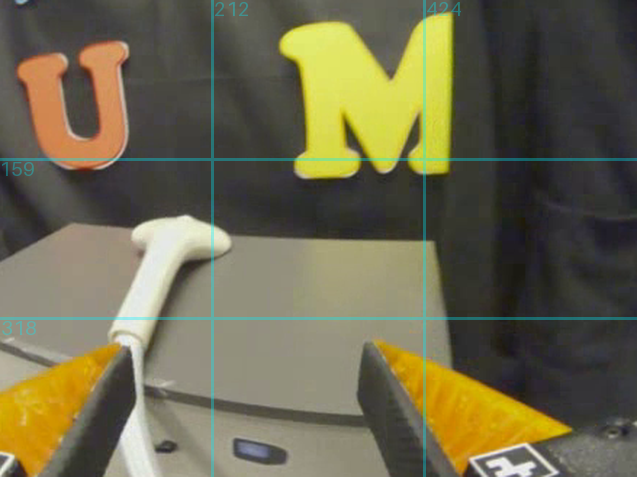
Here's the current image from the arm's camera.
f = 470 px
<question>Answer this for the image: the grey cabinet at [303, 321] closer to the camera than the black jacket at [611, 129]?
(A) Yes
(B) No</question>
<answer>B</answer>
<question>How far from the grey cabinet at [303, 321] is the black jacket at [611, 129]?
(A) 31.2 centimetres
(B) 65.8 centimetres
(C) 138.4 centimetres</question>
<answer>A</answer>
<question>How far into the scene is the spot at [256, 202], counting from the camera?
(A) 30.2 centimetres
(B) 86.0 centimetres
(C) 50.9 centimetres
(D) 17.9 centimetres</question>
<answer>B</answer>
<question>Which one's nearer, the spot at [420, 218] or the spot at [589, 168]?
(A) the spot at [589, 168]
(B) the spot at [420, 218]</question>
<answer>A</answer>
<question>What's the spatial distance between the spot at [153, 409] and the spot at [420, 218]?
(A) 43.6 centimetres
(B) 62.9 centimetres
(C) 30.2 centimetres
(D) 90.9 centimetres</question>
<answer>B</answer>
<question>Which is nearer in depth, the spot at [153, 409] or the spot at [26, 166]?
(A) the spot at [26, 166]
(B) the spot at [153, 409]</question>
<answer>B</answer>
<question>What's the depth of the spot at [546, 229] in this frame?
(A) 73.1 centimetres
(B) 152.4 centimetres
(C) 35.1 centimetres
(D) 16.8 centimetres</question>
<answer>C</answer>
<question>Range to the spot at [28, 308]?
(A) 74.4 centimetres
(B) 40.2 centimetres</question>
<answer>B</answer>
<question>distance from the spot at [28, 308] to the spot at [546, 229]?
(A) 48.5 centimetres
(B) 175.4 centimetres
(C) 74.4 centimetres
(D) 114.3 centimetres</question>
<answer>A</answer>
